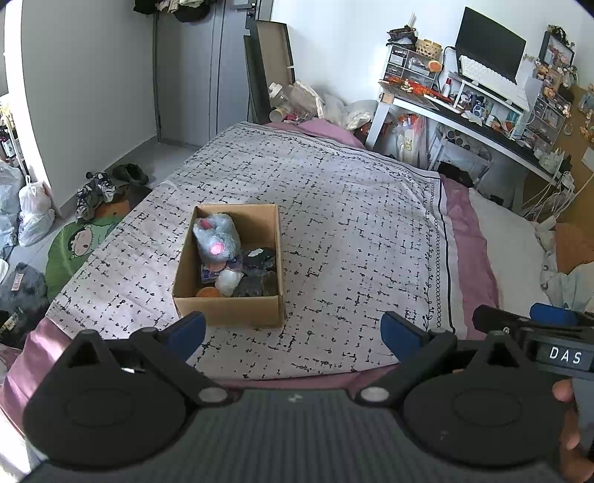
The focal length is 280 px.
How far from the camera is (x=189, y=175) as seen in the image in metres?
0.660

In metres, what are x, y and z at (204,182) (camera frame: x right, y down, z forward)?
(-0.224, -0.164, 0.653)

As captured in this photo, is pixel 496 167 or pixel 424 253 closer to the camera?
pixel 424 253

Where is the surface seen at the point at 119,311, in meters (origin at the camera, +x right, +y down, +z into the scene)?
(-0.293, 0.106, 0.390)

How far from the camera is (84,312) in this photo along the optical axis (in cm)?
36.5

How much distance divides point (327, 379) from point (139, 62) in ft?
5.847

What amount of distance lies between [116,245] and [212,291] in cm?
24.9

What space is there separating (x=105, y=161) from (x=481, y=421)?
1.753 m

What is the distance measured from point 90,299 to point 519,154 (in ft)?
4.320

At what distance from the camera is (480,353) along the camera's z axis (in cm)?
7.0

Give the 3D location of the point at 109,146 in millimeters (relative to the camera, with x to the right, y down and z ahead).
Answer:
(-1061, -583, 1255)

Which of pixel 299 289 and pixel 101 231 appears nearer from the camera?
pixel 299 289

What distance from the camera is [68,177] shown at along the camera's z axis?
1.035 meters

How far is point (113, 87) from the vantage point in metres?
1.081

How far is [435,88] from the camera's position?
930mm

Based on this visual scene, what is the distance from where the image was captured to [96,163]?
1.202 m

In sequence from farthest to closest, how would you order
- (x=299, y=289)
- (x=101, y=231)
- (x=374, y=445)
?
(x=101, y=231)
(x=299, y=289)
(x=374, y=445)

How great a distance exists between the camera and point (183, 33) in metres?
1.124

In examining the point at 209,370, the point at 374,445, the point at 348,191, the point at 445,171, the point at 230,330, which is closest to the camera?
the point at 374,445

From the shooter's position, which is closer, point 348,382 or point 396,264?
point 348,382

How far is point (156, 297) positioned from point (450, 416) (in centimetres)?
46.9

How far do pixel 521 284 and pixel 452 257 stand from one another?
0.842ft

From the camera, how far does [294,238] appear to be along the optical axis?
550 millimetres
